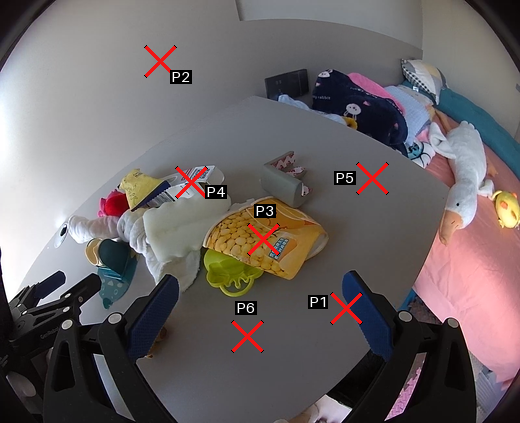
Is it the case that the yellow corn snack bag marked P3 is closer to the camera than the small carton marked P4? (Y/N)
Y
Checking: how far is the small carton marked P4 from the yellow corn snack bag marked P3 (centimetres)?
In the real scene, the small carton marked P4 and the yellow corn snack bag marked P3 are separated by 9.2 centimetres, point to point.
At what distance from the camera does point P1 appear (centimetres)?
The depth at point P1 is 15.4 centimetres.
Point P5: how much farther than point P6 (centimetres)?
The depth of point P5 exceeds that of point P6 by 8.3 centimetres.
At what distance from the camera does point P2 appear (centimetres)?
From the viewpoint of this photo, point P2 is 26.4 centimetres away.
